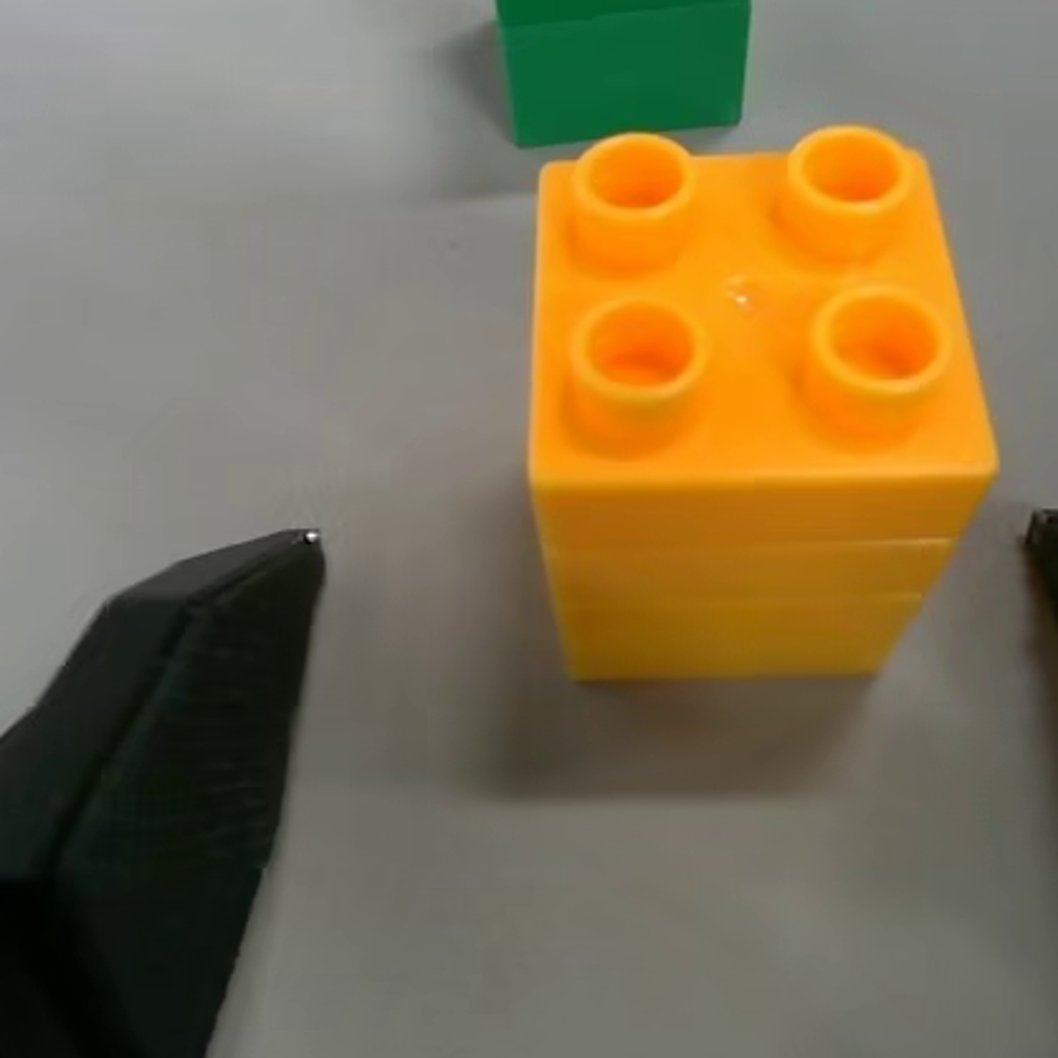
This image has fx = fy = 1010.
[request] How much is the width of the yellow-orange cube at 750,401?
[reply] about 3.0 centimetres
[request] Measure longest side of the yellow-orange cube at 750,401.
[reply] about 4.4 centimetres
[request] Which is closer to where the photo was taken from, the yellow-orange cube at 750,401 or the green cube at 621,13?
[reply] the yellow-orange cube
